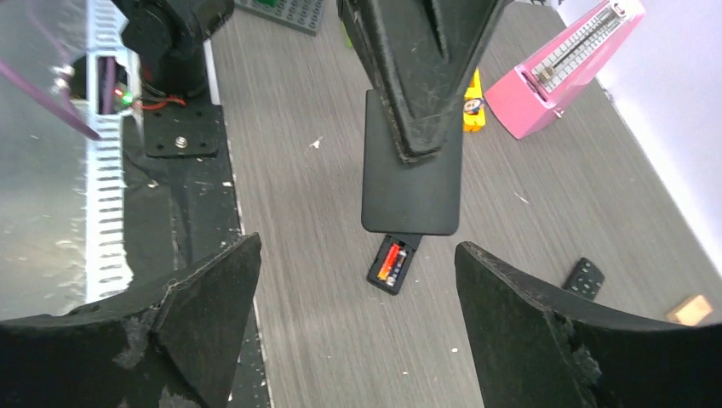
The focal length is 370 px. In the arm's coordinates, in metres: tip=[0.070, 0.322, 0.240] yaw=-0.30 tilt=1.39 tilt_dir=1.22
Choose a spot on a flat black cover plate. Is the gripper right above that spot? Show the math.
Flat black cover plate: at (411, 178)
Going straight down, the gripper lands at: (287, 336)
Error right in the image ~ 0.014 m
Error up in the image ~ 0.019 m
Image right, in the arm's axes = (cos(yaw), sin(yaw)) = (cos(-0.30), sin(-0.30)) = (0.955, -0.296)
Image up, in the arm's axes = (-sin(yaw), cos(yaw)) = (0.296, 0.955)
Move = error right * image right + error up * image up = 0.014 * (0.955, -0.296) + 0.019 * (0.296, 0.955) = (0.019, 0.014) m
Goal = tip + move = (0.070, 0.322) + (0.019, 0.014) = (0.089, 0.336) m
Distance to move = sqrt(0.019**2 + 0.014**2) = 0.024 m
Lined up (within 0.02 m)? 0.024 >= 0.02, so no
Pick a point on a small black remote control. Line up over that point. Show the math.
Small black remote control: at (381, 274)
Going straight down, the gripper lands at: (287, 336)
Error right in the image ~ 0.091 m
Error up in the image ~ 0.067 m
Image right, in the arm's axes = (cos(yaw), sin(yaw)) = (cos(-0.30), sin(-0.30)) = (0.955, -0.296)
Image up, in the arm's axes = (-sin(yaw), cos(yaw)) = (0.296, 0.955)
Move = error right * image right + error up * image up = 0.091 * (0.955, -0.296) + 0.067 * (0.296, 0.955) = (0.107, 0.037) m
Goal = tip + move = (0.070, 0.322) + (0.107, 0.037) = (0.177, 0.359) m
Distance to move = sqrt(0.107**2 + 0.037**2) = 0.113 m
Lined up to begin with (within 0.02 m)? 0.113 >= 0.02, so no
